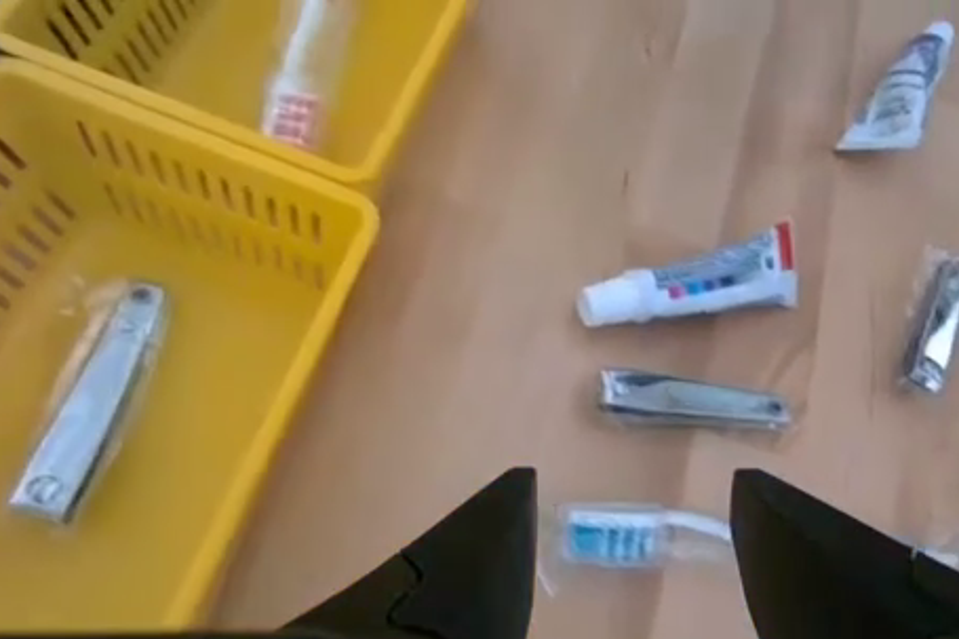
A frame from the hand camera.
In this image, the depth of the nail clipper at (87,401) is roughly 20.4cm.
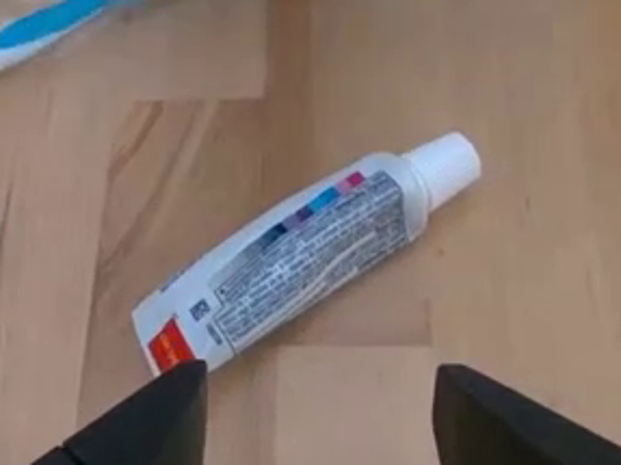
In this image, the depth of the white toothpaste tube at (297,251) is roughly 17.2cm.
